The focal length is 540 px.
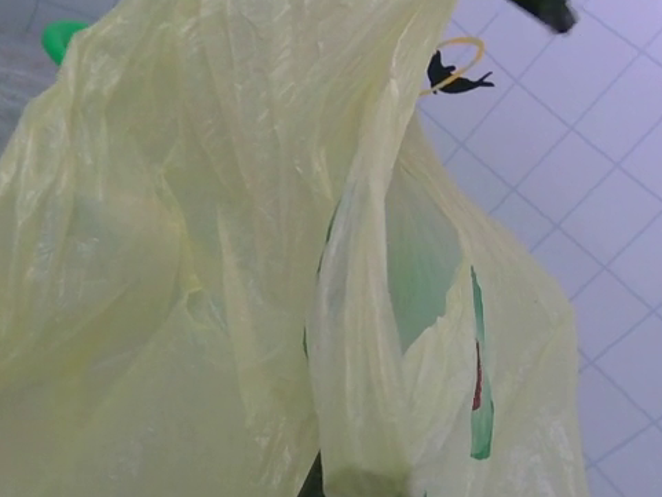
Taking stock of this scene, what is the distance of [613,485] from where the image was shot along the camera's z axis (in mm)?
538

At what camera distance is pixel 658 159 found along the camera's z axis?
51.3 cm

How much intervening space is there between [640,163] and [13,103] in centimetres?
59.7

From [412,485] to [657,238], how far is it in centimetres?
54.4

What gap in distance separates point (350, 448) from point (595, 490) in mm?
586

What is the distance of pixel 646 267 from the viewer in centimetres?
52.0

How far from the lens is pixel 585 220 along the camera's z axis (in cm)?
55.1

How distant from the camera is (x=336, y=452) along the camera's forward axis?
79mm

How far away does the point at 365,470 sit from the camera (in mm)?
74

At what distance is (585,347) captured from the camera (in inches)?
21.74

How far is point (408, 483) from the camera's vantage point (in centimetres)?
6.9

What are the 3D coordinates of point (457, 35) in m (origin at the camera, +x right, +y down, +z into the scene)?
(0.148, -0.249, 0.625)

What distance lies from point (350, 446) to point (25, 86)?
22.53 inches

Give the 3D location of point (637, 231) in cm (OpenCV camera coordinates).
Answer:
(30.5, -1.7, 52.4)

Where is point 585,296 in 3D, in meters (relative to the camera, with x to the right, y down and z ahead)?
(0.266, 0.050, 0.552)

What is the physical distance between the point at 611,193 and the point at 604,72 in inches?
4.87

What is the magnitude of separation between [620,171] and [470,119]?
0.173 m

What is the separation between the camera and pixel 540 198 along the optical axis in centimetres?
57.7
